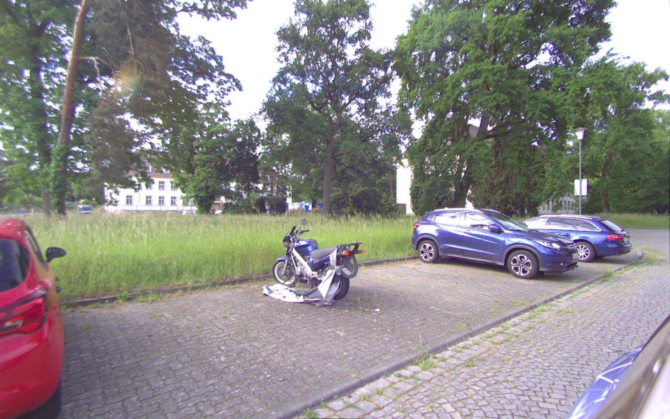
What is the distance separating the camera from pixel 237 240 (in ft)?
26.3

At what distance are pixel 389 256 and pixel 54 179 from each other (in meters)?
20.4

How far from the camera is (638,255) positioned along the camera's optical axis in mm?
12057

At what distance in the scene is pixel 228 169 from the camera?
54271 millimetres

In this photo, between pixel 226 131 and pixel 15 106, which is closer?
pixel 15 106

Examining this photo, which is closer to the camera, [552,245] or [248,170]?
[552,245]

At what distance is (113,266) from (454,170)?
83.3ft

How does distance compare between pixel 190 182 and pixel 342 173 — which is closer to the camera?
pixel 342 173

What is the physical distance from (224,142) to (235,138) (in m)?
6.94

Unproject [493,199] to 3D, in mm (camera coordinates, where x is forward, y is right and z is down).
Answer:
(45486, 21374, -770)

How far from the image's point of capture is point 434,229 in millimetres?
10009

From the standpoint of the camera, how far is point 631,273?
893cm

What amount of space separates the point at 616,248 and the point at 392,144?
14.4m

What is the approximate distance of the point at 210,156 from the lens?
46899 millimetres

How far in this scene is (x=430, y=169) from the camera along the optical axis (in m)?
31.3

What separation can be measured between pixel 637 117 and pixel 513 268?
5664cm

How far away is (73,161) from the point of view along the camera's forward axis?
2149 centimetres

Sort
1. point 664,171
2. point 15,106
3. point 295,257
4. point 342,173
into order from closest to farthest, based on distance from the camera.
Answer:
point 295,257 → point 15,106 → point 342,173 → point 664,171

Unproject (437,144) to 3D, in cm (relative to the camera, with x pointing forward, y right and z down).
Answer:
(3332, 1023, -568)

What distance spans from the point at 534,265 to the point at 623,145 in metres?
53.0

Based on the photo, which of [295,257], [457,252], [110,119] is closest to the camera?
[295,257]

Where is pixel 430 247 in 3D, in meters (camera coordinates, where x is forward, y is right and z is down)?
(10.07, 2.90, 1.17)

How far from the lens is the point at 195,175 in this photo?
4708 cm
